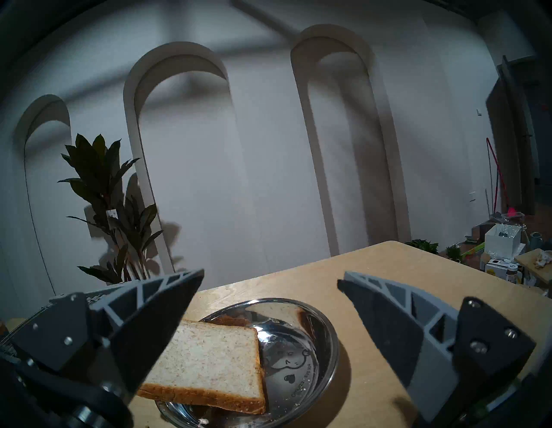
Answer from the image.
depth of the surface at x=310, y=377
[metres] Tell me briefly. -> The surface at x=310, y=377 sits about 0.2 metres away.
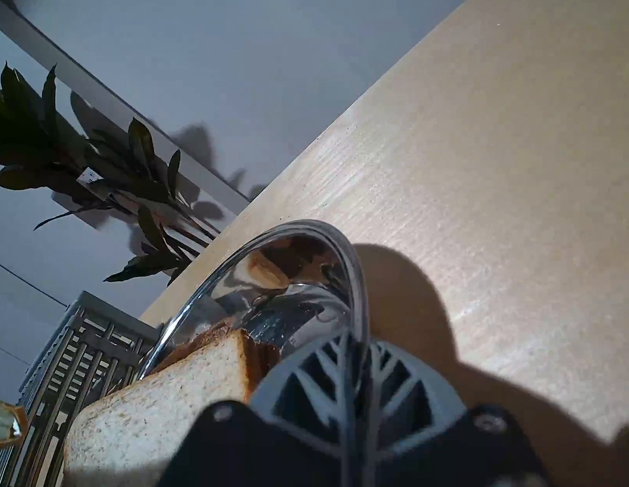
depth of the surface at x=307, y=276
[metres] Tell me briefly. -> The surface at x=307, y=276 sits about 0.2 metres away.
